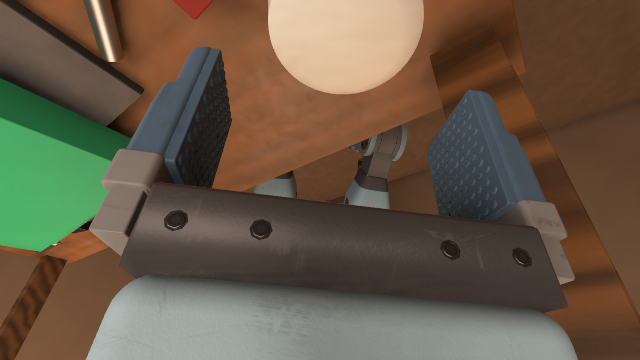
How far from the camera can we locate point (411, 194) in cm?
182.3

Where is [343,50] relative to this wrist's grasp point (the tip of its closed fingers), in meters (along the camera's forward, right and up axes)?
(0.034, 0.004, 0.039)

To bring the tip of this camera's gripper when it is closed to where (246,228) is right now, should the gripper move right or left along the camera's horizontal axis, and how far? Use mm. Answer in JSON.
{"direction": "left", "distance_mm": 24}

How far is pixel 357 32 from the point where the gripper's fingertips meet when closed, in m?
0.052

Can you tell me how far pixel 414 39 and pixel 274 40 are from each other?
0.254 ft

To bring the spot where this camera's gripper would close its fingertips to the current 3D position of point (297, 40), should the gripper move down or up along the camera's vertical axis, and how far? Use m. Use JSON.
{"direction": "up", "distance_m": 0.043}

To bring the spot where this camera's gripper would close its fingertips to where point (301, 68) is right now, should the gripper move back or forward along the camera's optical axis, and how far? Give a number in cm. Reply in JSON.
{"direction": "forward", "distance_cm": 4.4}

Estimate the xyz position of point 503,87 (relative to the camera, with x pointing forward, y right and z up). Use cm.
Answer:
(24.1, 15.0, 7.6)

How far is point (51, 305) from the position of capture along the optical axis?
1717 mm

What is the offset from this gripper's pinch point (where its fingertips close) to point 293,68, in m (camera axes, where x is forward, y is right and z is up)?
(0.049, -0.024, 0.035)

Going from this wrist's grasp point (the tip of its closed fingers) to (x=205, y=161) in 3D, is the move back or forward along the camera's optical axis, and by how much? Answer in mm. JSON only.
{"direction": "back", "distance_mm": 24}

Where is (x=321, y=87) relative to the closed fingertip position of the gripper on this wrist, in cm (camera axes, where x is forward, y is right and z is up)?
(5.8, -0.8, 2.7)

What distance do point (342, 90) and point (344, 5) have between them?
0.052m

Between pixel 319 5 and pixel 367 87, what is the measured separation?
0.059m

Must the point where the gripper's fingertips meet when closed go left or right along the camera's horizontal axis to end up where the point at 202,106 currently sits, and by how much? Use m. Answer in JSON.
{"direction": "left", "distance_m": 0.046}

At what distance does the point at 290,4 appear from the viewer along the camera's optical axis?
145mm

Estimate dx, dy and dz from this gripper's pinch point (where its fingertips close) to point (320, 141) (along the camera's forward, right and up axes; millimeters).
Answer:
(307, -8, 25)

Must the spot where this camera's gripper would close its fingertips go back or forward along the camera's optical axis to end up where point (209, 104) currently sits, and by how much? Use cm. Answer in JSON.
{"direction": "back", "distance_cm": 2.8}

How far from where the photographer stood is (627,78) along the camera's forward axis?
1.247 meters

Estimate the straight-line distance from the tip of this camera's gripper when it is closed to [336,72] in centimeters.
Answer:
5.5
